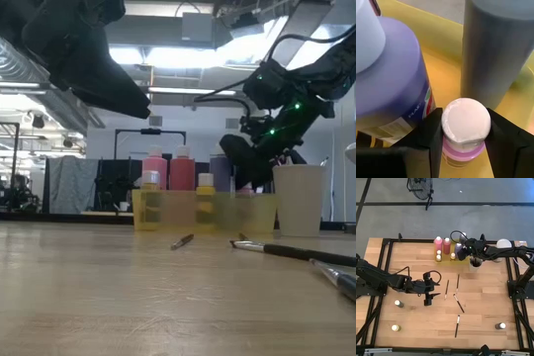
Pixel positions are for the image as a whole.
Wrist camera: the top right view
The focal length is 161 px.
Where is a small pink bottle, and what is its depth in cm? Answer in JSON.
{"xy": [465, 129], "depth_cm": 8.3}
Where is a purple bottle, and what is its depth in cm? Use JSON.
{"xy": [365, 79], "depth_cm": 5.6}
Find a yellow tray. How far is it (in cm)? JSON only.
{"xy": [509, 106], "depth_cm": 19.0}
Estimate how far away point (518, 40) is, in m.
0.082
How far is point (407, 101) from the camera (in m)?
0.063
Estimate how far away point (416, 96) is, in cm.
6.7
